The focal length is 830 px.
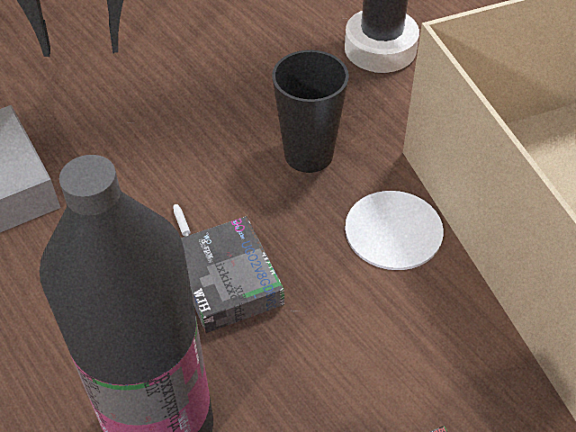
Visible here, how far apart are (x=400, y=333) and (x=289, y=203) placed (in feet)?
0.592

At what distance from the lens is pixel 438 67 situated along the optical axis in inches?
29.17

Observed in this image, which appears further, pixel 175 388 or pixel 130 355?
pixel 175 388

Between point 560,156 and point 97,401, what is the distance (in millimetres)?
545

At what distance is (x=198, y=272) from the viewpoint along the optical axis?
29.60 inches

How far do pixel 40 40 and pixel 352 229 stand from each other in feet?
1.172

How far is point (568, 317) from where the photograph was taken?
651 mm

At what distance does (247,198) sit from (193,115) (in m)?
0.135

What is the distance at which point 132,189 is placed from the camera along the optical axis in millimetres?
850

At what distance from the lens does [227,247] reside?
2.522ft

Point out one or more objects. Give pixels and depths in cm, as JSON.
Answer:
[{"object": "coaster", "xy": [393, 230], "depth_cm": 80.9}, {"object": "bottle", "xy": [125, 306], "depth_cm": 47.8}]

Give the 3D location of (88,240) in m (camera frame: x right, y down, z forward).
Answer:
(-0.110, 0.014, 0.460)

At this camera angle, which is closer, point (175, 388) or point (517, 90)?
point (175, 388)

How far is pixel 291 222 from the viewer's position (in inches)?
32.34

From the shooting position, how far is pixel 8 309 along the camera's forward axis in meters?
0.760

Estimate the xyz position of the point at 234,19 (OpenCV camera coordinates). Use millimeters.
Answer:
(-66, -242, 1021)

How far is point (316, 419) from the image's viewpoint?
0.691 metres

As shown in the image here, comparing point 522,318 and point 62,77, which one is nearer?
point 522,318
